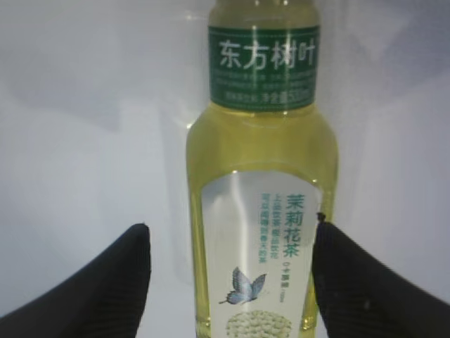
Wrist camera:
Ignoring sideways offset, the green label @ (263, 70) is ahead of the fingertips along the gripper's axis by 16 mm.
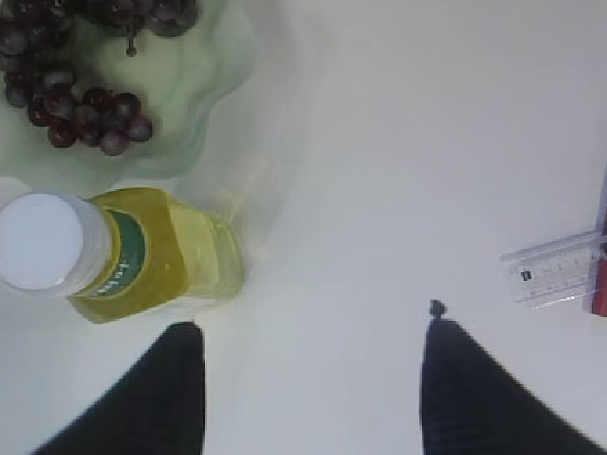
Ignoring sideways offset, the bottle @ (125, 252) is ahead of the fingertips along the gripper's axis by 160 mm.
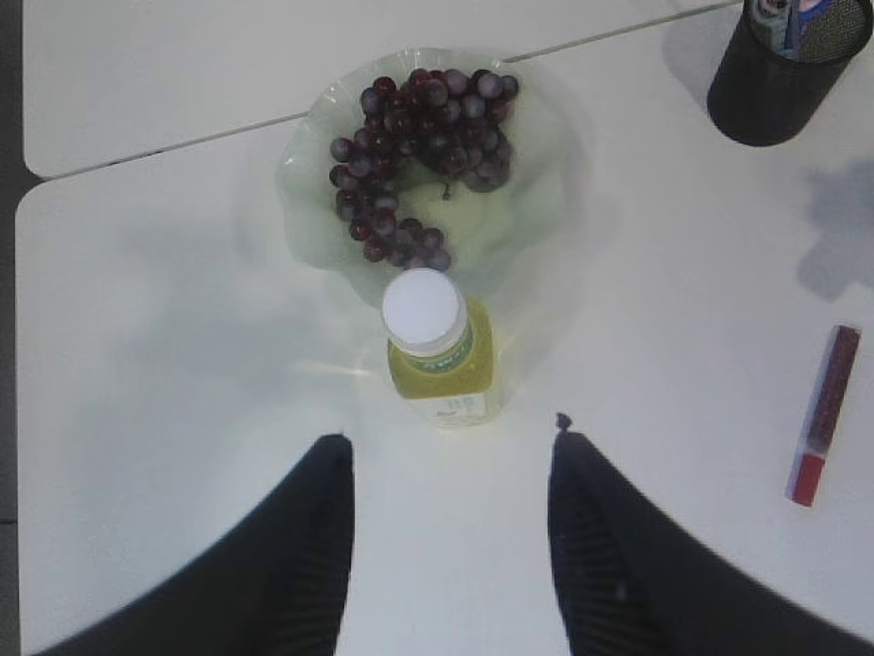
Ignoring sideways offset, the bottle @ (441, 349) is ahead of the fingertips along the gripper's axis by 194 mm.
